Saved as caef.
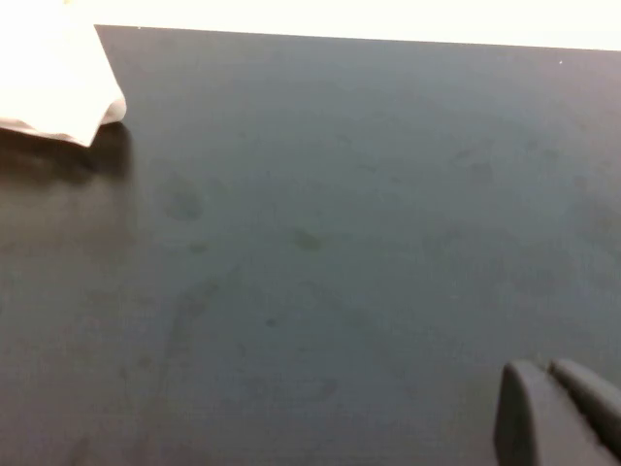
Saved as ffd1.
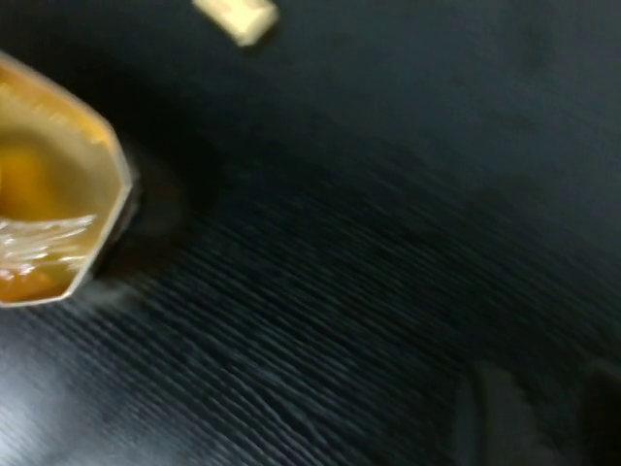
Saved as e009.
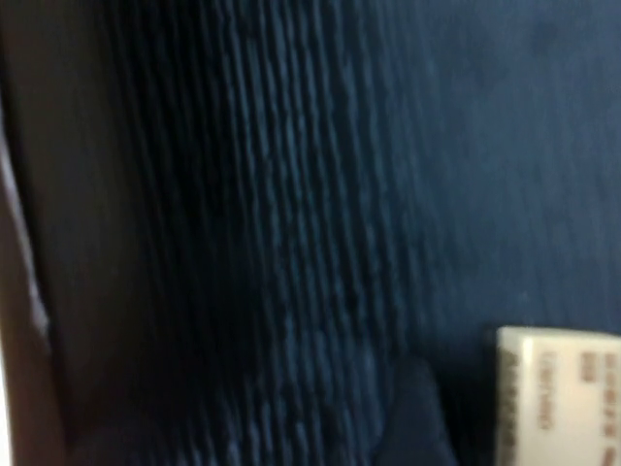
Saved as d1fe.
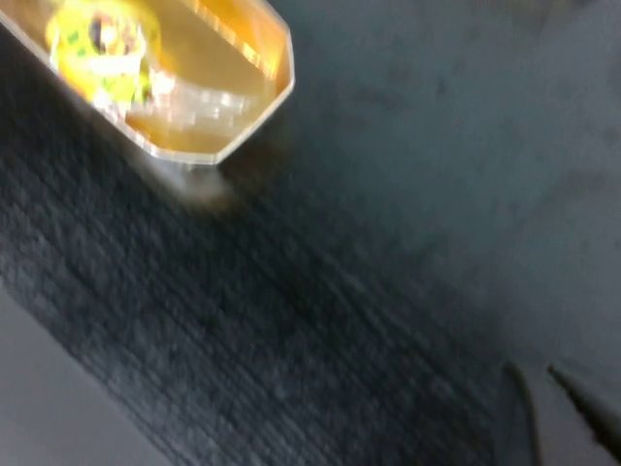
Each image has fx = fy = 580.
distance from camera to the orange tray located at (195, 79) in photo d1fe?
Around 31.5 centimetres.
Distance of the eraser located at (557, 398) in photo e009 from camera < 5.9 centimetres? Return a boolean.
false
